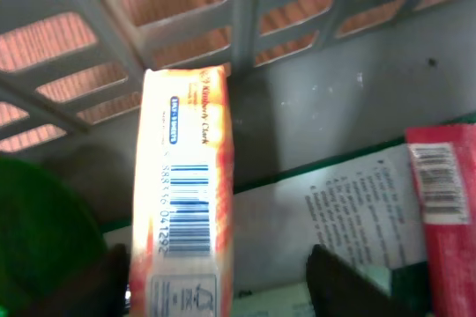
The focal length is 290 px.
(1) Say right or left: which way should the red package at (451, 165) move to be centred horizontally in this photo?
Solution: left
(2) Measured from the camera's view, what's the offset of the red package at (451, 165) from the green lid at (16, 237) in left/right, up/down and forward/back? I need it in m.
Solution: 0.155 right, 0.020 up and 0.032 forward
